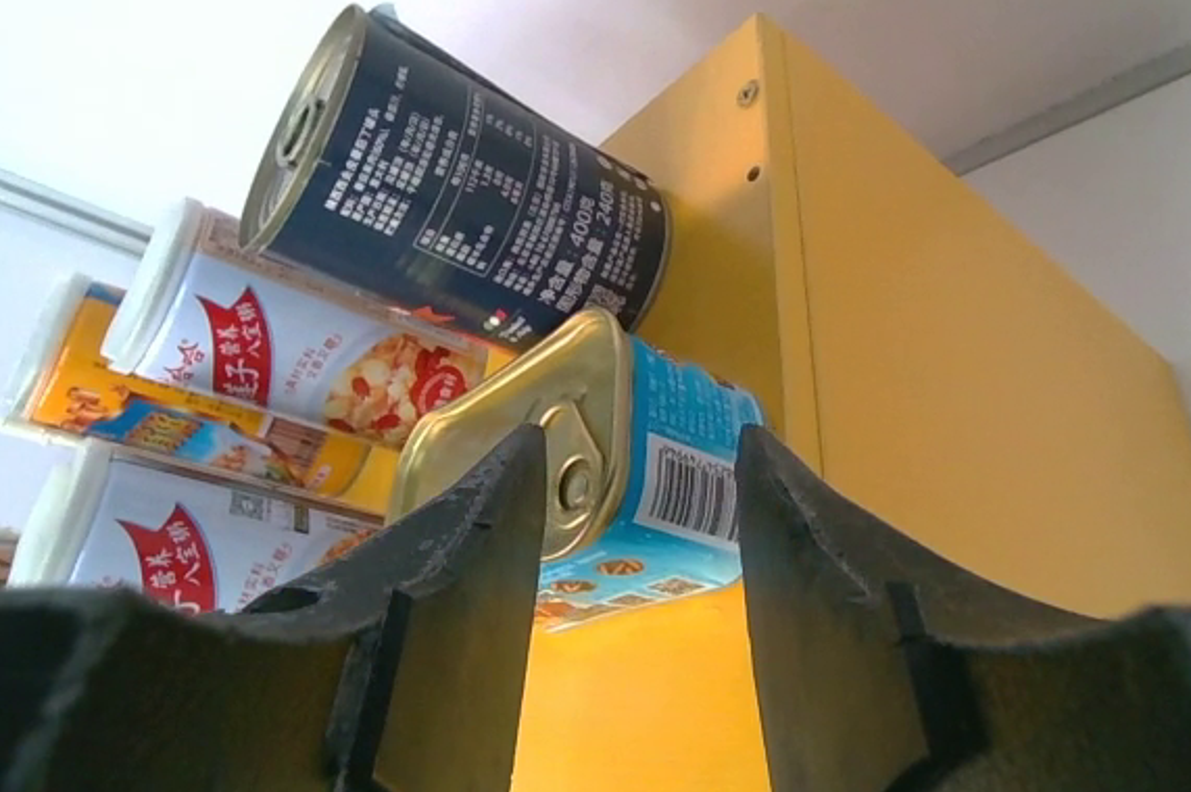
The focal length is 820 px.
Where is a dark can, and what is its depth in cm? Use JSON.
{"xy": [466, 211], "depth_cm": 21.4}
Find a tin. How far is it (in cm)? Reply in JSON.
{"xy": [612, 472], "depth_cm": 14.9}
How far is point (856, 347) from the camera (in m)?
0.22
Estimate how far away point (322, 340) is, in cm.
28.8
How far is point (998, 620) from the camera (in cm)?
6.7
